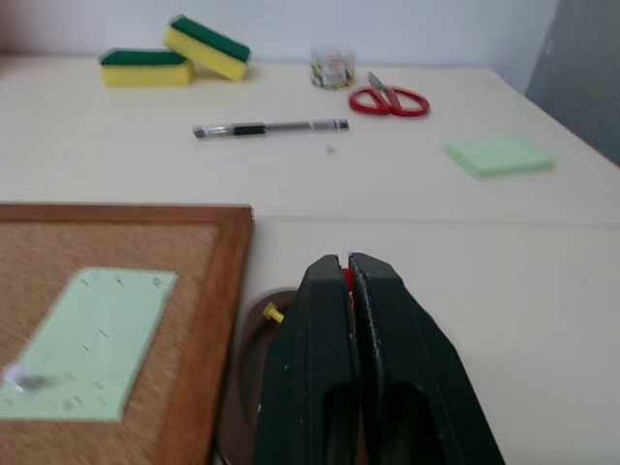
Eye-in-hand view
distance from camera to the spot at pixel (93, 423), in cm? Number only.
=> 14
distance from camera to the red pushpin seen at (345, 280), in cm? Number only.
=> 8
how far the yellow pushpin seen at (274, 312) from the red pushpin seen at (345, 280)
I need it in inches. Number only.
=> 4
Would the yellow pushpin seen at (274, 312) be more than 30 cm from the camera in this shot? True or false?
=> False
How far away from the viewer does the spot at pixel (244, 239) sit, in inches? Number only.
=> 8
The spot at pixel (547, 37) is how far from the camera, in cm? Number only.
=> 54
